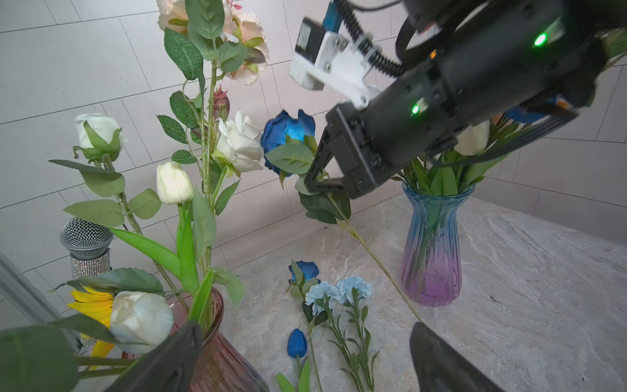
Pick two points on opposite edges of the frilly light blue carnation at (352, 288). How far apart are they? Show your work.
Actual size ≈ 6.4 cm
Endpoints: (339, 293), (370, 283)
Size in pixels = √((370 − 339)² + (293 − 283)²) = 33 px
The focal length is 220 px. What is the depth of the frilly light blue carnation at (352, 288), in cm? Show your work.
Depth = focal length × actual size / size in pixels = 220 × 6.4 / 33 = 42.7 cm
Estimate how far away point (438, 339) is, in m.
0.077
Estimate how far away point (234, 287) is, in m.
0.244
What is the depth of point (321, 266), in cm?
54.8
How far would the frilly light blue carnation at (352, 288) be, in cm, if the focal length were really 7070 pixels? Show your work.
Depth = focal length × actual size / size in pixels = 7070 × 6.4 / 33 = 1371.2 cm
